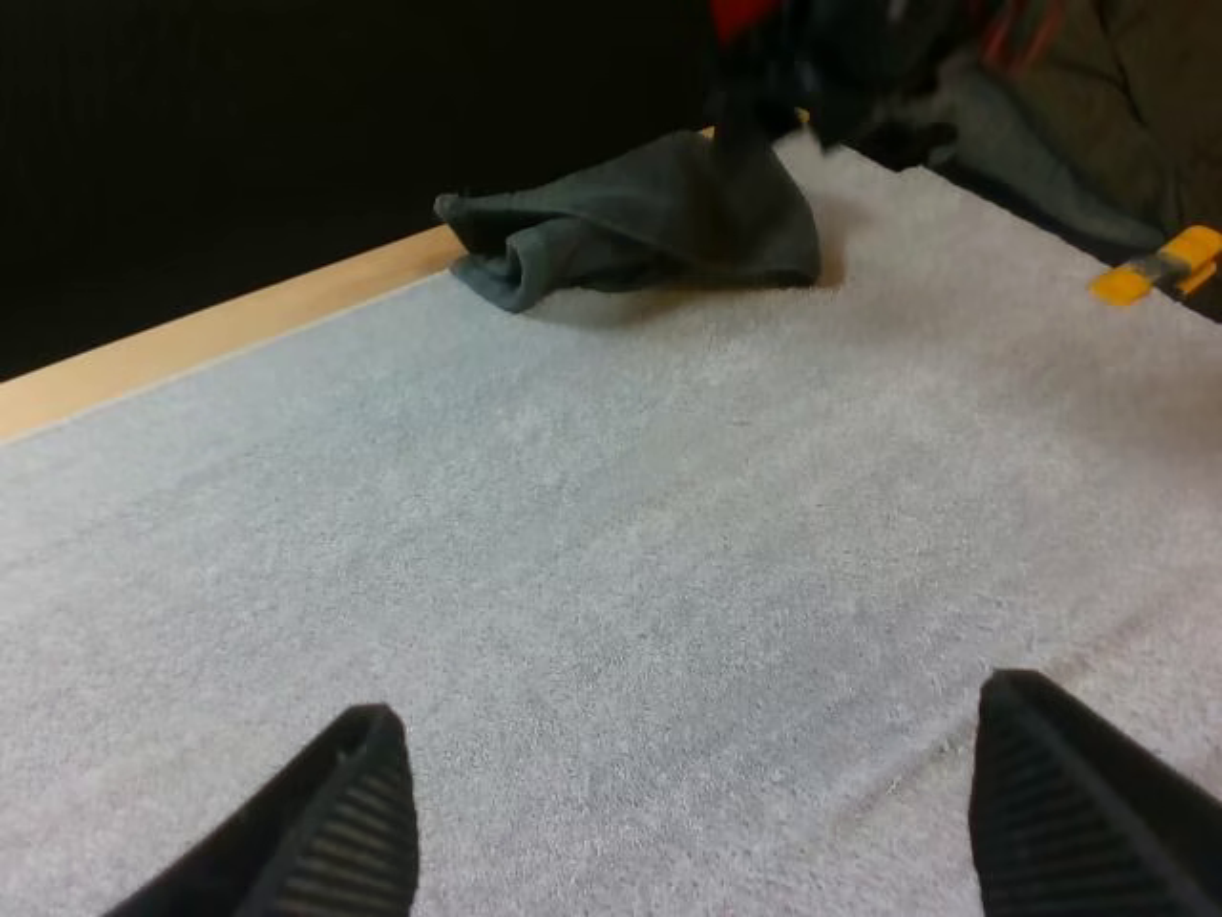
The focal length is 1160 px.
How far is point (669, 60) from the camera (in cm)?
90.5
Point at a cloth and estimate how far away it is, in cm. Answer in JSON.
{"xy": [694, 211], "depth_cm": 71.8}
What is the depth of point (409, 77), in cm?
79.3
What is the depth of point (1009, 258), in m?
0.766
